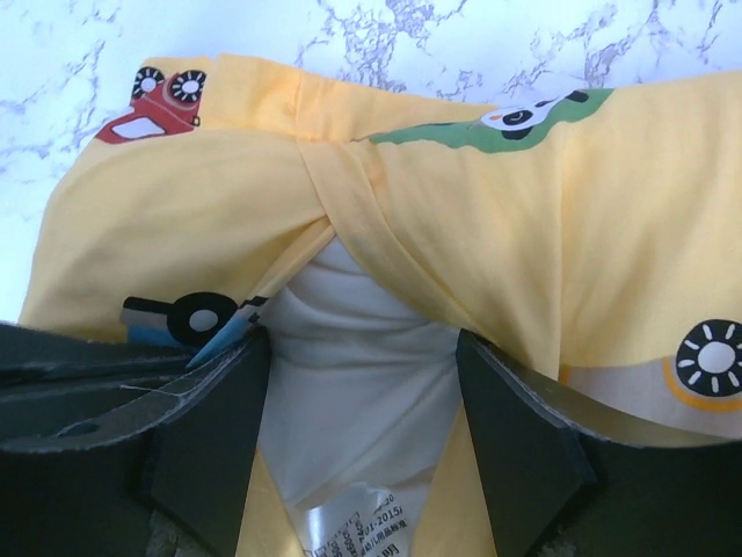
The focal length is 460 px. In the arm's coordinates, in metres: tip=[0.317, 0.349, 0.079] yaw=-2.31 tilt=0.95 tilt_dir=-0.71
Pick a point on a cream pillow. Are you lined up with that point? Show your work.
Cream pillow: at (348, 441)
Going straight down, the gripper lands at: (363, 343)
Offset right in the image ~ -0.004 m
Offset up in the image ~ -0.031 m
Image right, in the arm's axes = (cos(yaw), sin(yaw)) = (cos(-2.31), sin(-2.31)) = (-0.674, -0.739)
Image up, in the arm's axes = (-sin(yaw), cos(yaw)) = (0.739, -0.674)
Move = offset right * image right + offset up * image up = -0.004 * (-0.674, -0.739) + (-0.031) * (0.739, -0.674) = (-0.020, 0.024) m
Target = tip + move = (0.317, 0.349) + (-0.020, 0.024) = (0.297, 0.373) m
Distance to move = sqrt((-0.020)**2 + 0.024**2) = 0.031 m
Lined up (within 0.02 m)? 0.031 >= 0.02, so no
